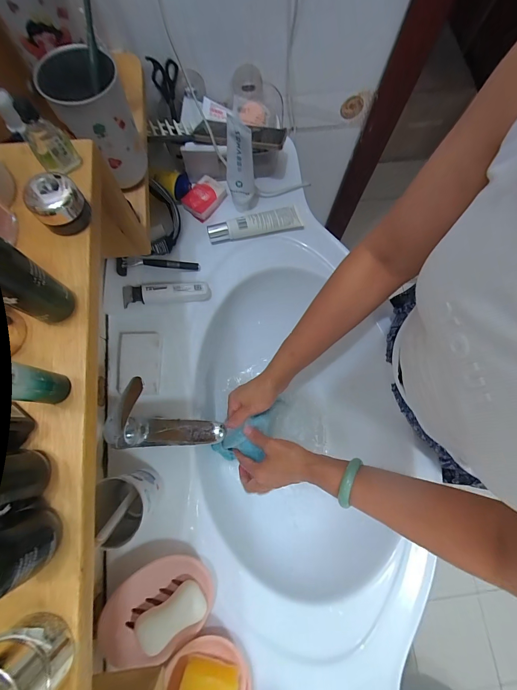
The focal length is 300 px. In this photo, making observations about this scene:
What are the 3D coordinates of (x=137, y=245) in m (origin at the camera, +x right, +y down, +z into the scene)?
(-0.146, -0.121, 0.368)

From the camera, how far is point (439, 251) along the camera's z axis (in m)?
0.249

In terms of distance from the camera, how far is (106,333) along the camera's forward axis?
20.71 inches

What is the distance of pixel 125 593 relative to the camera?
403 mm

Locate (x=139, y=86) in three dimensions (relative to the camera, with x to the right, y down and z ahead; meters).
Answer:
(-0.184, -0.398, 0.469)

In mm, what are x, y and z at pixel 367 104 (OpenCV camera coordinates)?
(228, -502, 635)

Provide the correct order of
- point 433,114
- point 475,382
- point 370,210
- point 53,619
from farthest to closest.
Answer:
point 370,210
point 433,114
point 475,382
point 53,619

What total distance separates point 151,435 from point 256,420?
0.165 metres

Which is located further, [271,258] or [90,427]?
[271,258]

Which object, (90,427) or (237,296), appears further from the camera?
(237,296)

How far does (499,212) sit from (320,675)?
595 millimetres

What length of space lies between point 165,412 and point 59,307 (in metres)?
0.327

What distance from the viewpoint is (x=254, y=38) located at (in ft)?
2.008

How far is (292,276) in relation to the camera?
1.972 feet

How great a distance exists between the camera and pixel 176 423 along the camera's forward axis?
0.428 metres

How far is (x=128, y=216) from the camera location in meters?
0.326

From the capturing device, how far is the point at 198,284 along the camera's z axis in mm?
534

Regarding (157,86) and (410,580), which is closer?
(410,580)

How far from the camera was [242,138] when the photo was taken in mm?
467

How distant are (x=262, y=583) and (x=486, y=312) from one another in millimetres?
488

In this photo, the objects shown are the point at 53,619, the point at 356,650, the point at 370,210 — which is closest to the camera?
the point at 53,619

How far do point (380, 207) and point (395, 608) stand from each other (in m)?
1.842

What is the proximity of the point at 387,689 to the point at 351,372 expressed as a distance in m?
0.465
